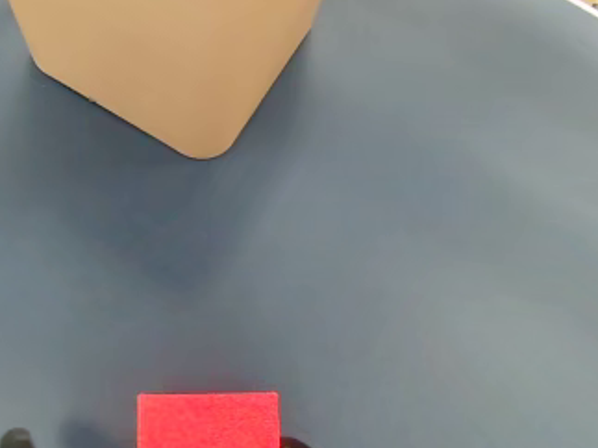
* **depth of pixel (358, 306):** 160 mm
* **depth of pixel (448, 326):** 166 mm
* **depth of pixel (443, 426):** 153 mm
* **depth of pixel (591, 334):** 180 mm
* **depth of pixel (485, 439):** 155 mm
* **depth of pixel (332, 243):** 167 mm
